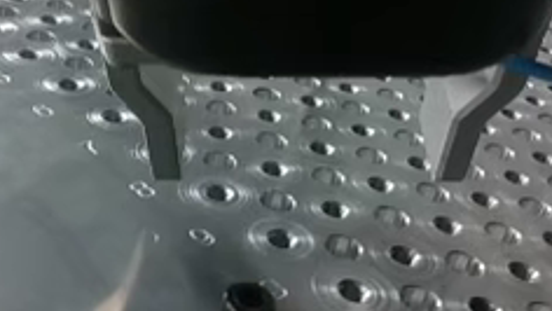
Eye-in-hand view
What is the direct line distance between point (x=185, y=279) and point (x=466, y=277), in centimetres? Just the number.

6.3

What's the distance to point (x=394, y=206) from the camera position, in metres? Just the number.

0.178

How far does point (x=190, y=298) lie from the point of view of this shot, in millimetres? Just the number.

135

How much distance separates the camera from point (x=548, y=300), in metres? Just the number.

0.159

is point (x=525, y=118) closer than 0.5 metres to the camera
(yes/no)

Yes.

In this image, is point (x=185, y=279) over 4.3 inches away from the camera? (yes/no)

Yes.

